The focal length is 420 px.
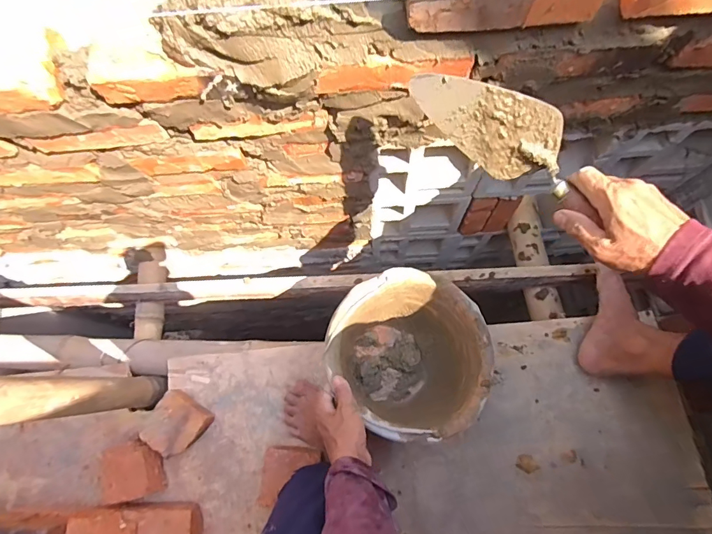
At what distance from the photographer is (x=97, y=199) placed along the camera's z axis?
75.1 centimetres

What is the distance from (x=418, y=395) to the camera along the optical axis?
76.7cm

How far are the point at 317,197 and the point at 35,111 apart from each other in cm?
41.7

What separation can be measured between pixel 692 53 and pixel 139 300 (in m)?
1.060

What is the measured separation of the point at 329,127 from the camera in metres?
0.583

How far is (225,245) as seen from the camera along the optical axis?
971 millimetres

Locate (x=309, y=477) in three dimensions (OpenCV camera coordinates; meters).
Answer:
(-0.064, 0.290, 0.578)

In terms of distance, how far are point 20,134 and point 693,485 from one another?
3.759 feet

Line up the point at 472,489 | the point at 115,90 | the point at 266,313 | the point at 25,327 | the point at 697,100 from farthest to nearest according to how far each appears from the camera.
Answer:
the point at 266,313
the point at 25,327
the point at 472,489
the point at 697,100
the point at 115,90

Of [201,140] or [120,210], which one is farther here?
[120,210]

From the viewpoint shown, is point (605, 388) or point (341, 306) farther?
point (605, 388)

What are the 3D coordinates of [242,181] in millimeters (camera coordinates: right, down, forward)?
(-191, -143, 705)

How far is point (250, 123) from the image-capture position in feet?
1.877

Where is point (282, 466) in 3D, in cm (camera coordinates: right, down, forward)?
(-12.9, 34.7, 73.2)

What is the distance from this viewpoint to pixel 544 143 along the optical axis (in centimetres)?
44.9

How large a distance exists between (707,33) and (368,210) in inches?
21.81

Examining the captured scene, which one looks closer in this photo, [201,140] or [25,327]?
[201,140]

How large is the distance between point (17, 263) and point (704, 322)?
1363mm

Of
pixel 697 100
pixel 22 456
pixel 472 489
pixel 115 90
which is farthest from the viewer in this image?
pixel 22 456

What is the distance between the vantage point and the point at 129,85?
49.0 cm

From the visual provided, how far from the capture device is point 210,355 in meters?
0.840

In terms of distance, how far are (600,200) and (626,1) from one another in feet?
0.688

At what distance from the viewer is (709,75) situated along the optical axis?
20.24 inches
